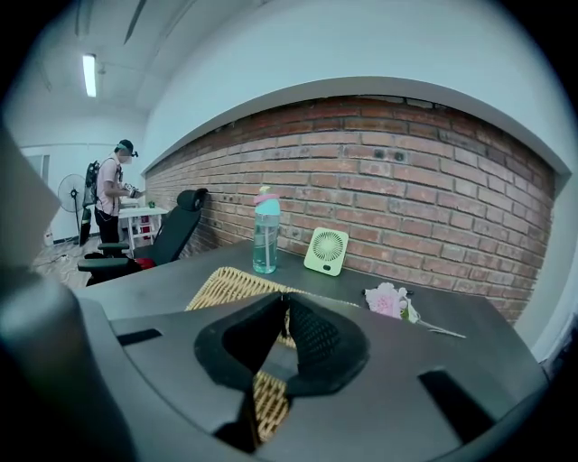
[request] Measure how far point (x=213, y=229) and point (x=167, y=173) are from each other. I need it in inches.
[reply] 52.0
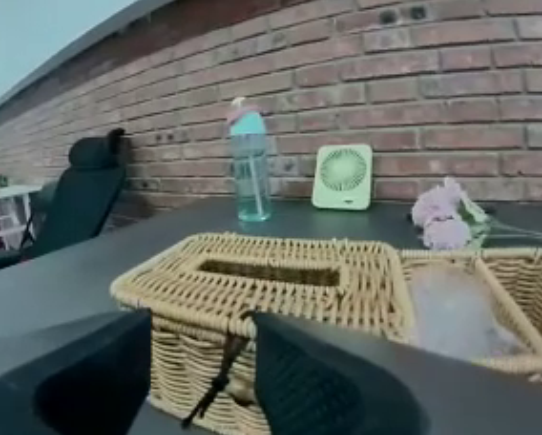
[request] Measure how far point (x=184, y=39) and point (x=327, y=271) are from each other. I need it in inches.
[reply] 37.3
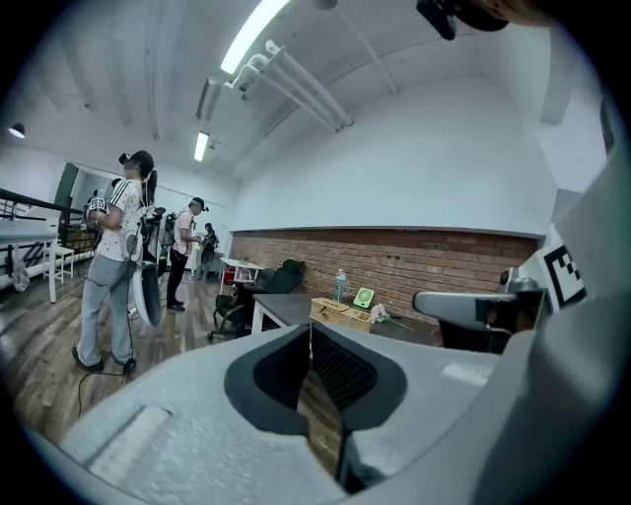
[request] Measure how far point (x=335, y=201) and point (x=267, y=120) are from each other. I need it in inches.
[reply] 82.5
